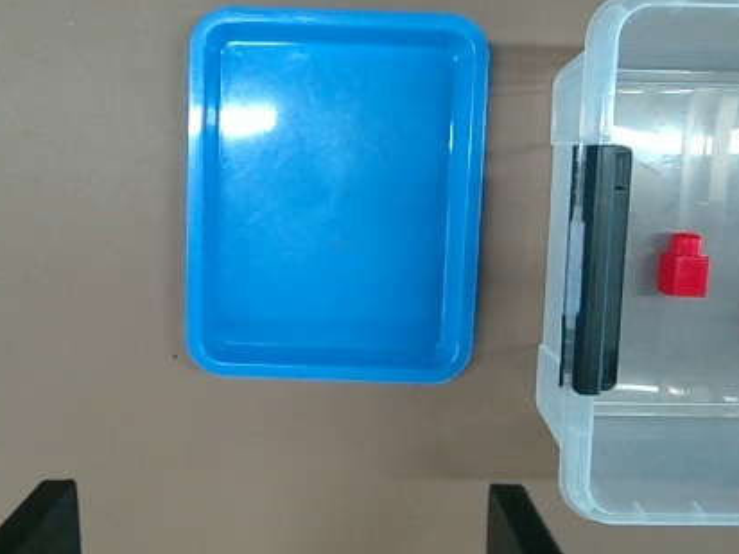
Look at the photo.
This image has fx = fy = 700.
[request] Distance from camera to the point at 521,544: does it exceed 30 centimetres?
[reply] Nope.
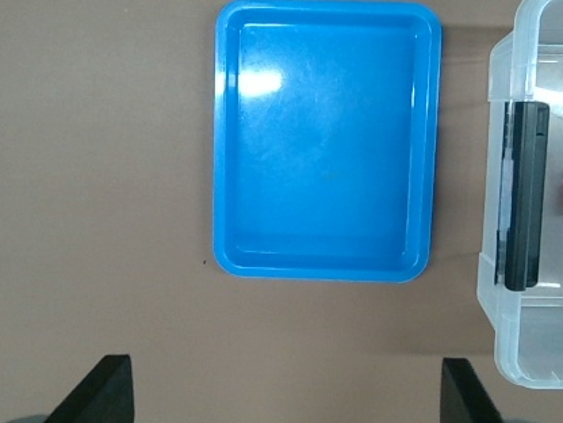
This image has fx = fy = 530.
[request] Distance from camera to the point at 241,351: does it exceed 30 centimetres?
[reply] Yep.
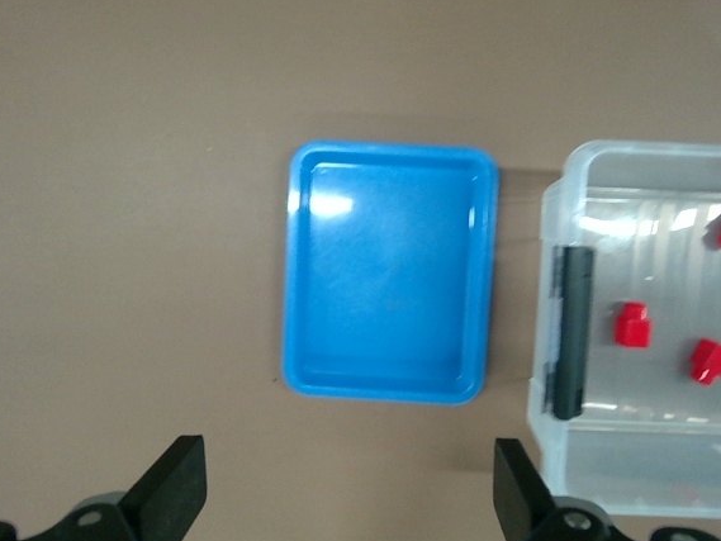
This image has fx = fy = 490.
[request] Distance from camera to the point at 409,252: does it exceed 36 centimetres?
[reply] Yep.
